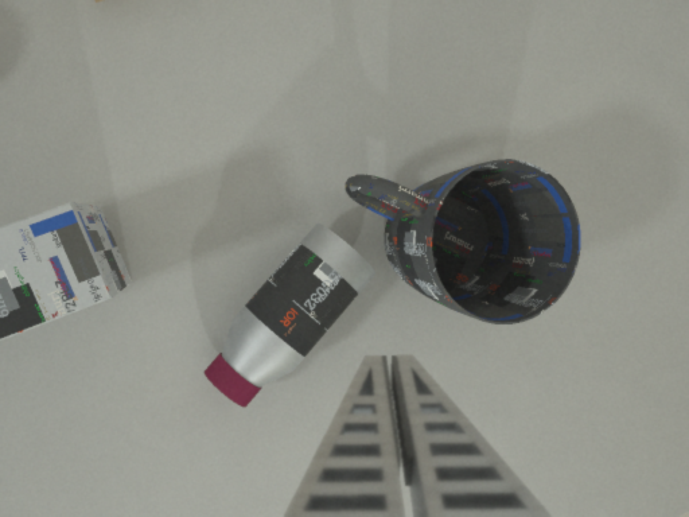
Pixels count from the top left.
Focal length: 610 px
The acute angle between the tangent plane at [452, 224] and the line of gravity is 90 deg.
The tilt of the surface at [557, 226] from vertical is 1 deg.
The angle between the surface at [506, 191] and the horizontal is 86 deg.
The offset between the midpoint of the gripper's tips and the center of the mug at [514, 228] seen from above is 10.7 centimeters.
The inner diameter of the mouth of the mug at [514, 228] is 7.6 centimeters.
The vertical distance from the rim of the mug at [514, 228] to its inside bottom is 8.6 centimeters.
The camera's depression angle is 77 deg.
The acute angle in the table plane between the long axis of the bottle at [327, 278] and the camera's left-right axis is 48 deg.
